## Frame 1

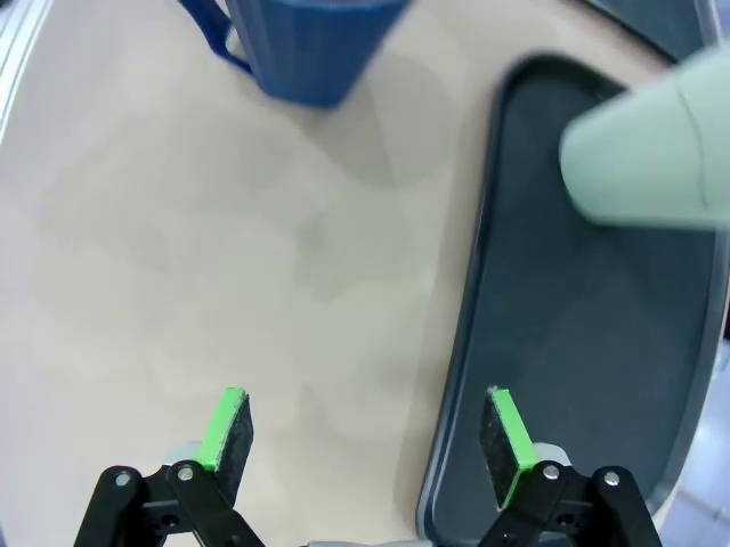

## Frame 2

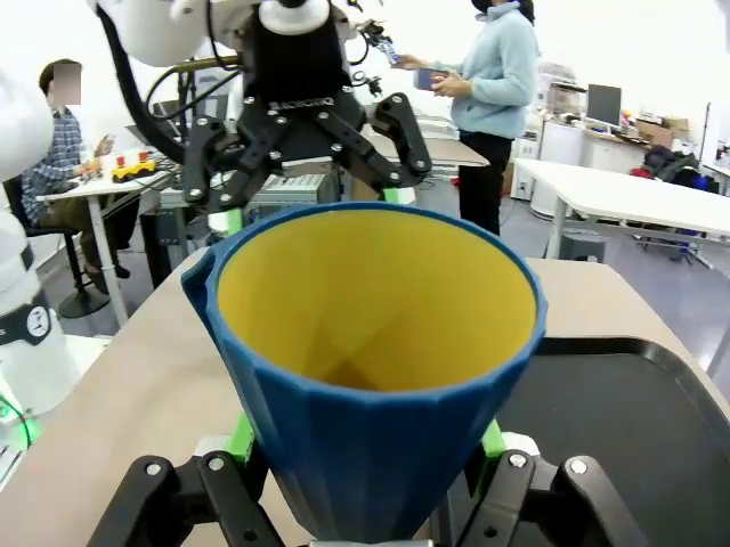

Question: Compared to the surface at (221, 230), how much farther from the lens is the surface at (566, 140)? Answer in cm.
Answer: Roughly 289.9 centimetres farther from the camera.

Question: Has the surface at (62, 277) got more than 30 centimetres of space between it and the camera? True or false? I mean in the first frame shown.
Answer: False.

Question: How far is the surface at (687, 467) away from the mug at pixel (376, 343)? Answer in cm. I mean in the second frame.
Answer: Somewhere around 27.6 centimetres.

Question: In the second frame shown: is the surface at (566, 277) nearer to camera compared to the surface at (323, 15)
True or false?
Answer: False.

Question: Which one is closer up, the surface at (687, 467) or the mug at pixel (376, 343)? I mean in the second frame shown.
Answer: That would be the mug at pixel (376, 343).

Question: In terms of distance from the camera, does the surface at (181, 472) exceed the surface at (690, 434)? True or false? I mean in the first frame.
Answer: False.

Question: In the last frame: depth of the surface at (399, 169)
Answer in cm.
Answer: It's 24.5 centimetres away.

